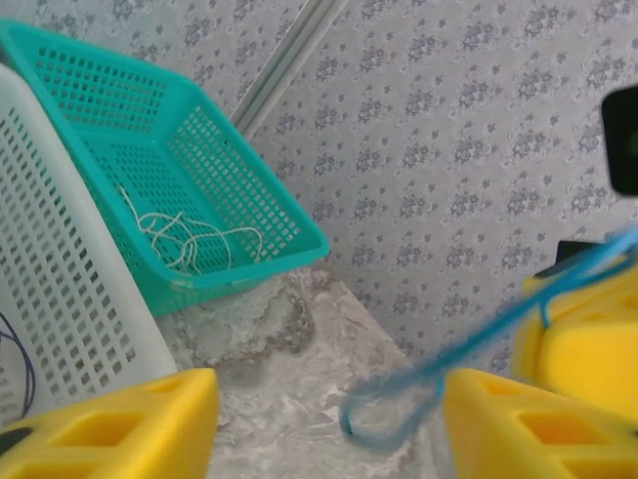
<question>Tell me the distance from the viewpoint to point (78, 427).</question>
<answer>Roughly 6.8 cm from the viewpoint.</answer>
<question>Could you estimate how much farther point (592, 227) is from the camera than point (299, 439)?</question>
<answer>Just about 17.0 cm.</answer>
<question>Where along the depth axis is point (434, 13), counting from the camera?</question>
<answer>Point (434, 13) sits about 63.5 cm away.</answer>
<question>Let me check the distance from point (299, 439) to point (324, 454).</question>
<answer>I get 3.2 cm.</answer>
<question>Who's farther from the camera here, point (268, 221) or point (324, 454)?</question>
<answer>Point (268, 221) sits farther back.</answer>
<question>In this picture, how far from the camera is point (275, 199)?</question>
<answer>It's 53.6 cm away.</answer>
